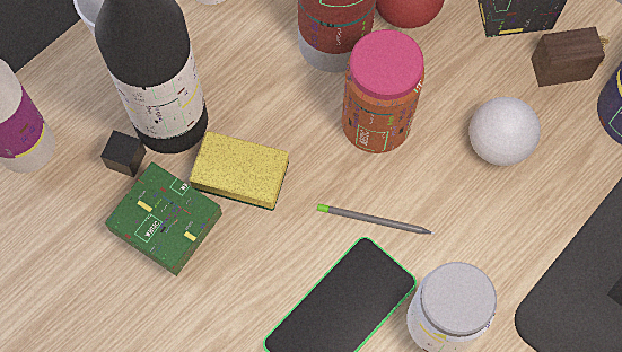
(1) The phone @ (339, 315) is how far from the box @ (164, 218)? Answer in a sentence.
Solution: A string stretched from the box @ (164, 218) to the phone @ (339, 315) would measure 7.4 inches.
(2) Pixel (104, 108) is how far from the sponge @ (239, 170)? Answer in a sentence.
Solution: A string stretched from the sponge @ (239, 170) to pixel (104, 108) would measure 6.6 inches.
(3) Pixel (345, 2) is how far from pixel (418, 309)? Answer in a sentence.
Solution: A string stretched from pixel (418, 309) to pixel (345, 2) would measure 11.0 inches.
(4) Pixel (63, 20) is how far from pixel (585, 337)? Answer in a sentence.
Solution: A string stretched from pixel (585, 337) to pixel (63, 20) would measure 41.8 inches.
